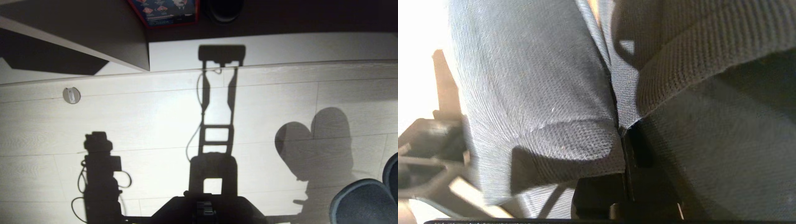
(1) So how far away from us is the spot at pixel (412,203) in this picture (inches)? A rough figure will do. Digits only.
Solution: 10
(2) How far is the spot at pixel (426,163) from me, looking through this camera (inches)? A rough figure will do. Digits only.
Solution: 13
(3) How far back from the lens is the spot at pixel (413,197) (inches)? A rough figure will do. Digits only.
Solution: 10
